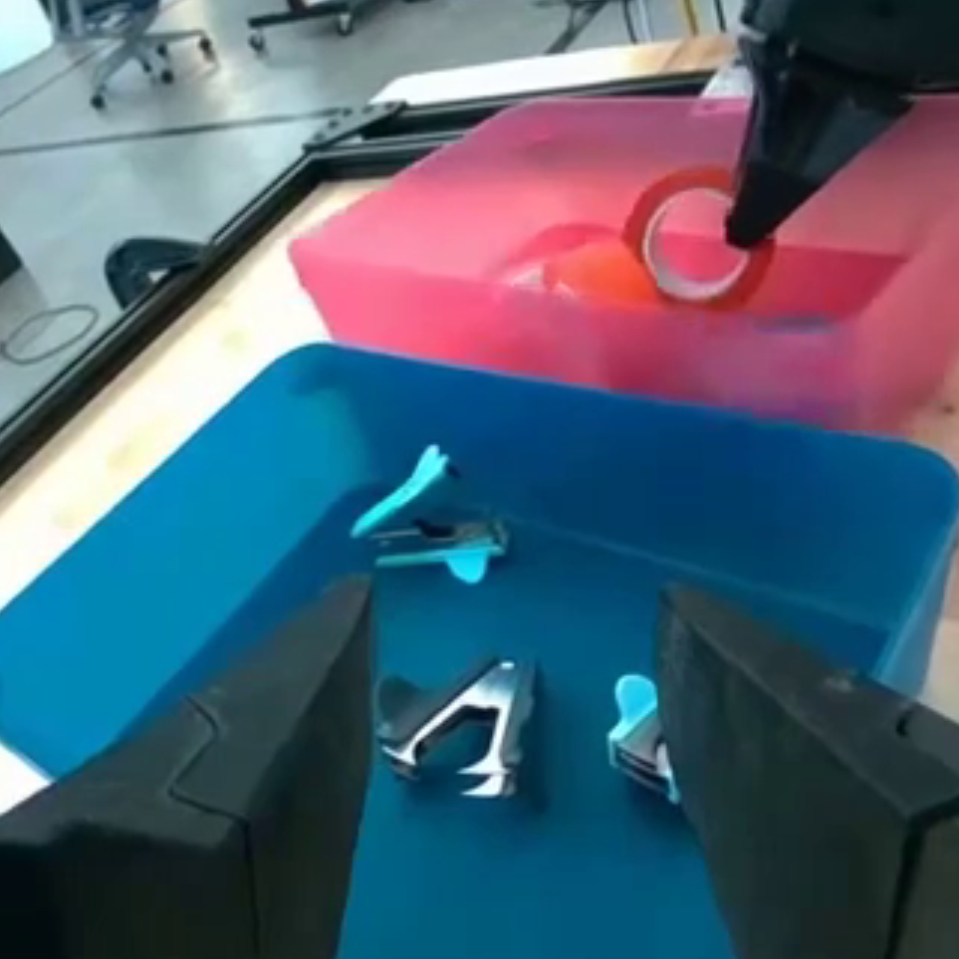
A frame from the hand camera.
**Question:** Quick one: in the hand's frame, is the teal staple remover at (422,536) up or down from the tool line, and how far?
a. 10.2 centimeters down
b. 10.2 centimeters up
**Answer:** a. 10.2 centimeters down

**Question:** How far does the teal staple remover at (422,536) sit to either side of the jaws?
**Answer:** 1.3 centimeters to the left.

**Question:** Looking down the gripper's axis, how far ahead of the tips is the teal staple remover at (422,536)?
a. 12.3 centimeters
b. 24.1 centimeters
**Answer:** b. 24.1 centimeters

